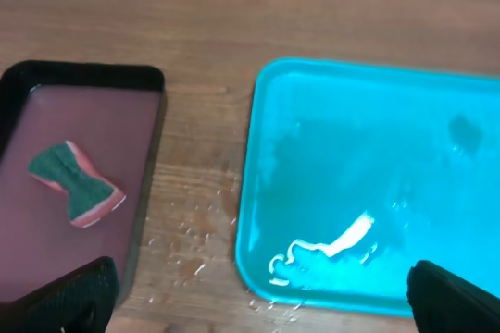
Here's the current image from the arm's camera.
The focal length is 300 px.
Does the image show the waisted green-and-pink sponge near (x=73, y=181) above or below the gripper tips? above
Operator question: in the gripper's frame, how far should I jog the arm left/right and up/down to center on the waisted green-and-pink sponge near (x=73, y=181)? left 19.1cm / down 7.3cm
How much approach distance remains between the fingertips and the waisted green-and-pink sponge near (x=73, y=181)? ~19.2cm
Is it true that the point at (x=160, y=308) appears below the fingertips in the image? yes
